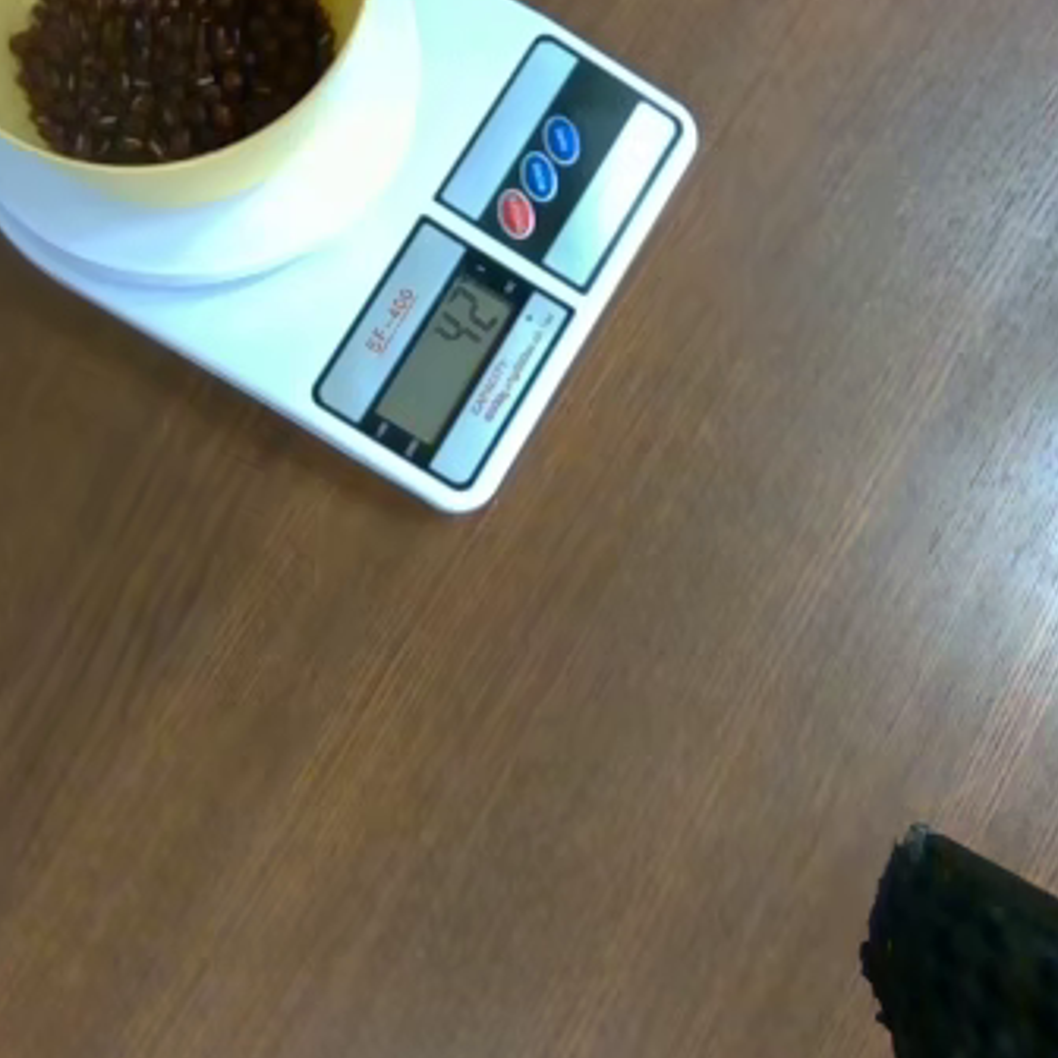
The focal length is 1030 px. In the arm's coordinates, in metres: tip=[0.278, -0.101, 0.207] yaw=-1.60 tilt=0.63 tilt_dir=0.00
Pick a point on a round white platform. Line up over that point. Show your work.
Round white platform: at (215, 244)
Going straight down, the gripper lands at: (429, 756)
Error right in the image ≈ -0.063 m
Error up in the image ≈ 0.148 m
Image right, in the arm's axes = (cos(yaw), sin(yaw)) = (cos(-1.60), sin(-1.60)) = (-0.029, -1.000)
Image up, in the arm's axes = (-sin(yaw), cos(yaw)) = (1.000, -0.029)
Move = error right · image right + error up · image up = -0.063 · (-0.029, -1.000) + 0.148 · (1.000, -0.029) = (0.150, 0.059) m
Goal = tip + move = (0.278, -0.101) + (0.150, 0.059) = (0.428, -0.042) m
Distance to move = √(0.150² + 0.059²) = 0.161 m
Lined up already (within 0.02 m)? 0.161 ≥ 0.02, so no
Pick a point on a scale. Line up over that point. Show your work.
Scale: at (385, 291)
Going straight down, the gripper lands at: (429, 756)
Error right in the image ≈ -0.014 m
Error up in the image ≈ 0.140 m
Image right, in the arm's axes = (cos(yaw), sin(yaw)) = (cos(-1.60), sin(-1.60)) = (-0.029, -1.000)
Image up, in the arm's axes = (-sin(yaw), cos(yaw)) = (1.000, -0.029)
Move = error right · image right + error up · image up = -0.014 · (-0.029, -1.000) + 0.140 · (1.000, -0.029) = (0.140, 0.010) m
Goal = tip + move = (0.278, -0.101) + (0.140, 0.010) = (0.418, -0.091) m
Distance to move = √(0.140² + 0.010²) = 0.140 m
Lined up already (within 0.02 m)? 0.140 ≥ 0.02, so no
